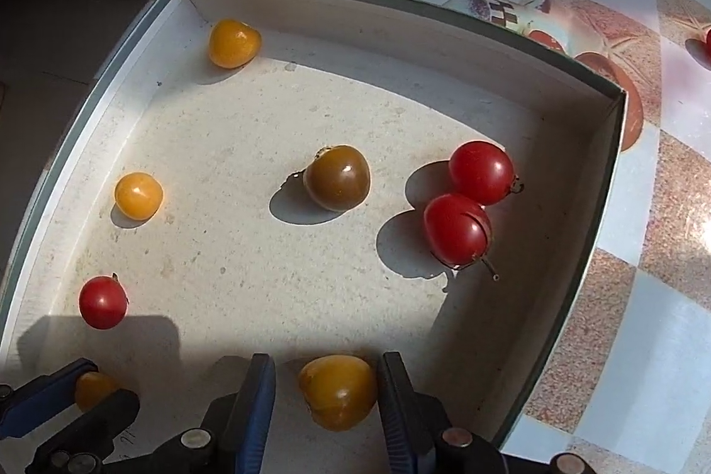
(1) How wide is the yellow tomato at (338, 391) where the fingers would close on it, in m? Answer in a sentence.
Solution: The breadth of the yellow tomato at (338, 391) is about 0.022 meters.
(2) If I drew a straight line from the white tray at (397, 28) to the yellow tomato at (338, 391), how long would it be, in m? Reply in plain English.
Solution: Straight-line distance, the white tray at (397, 28) to the yellow tomato at (338, 391): 0.132 meters.
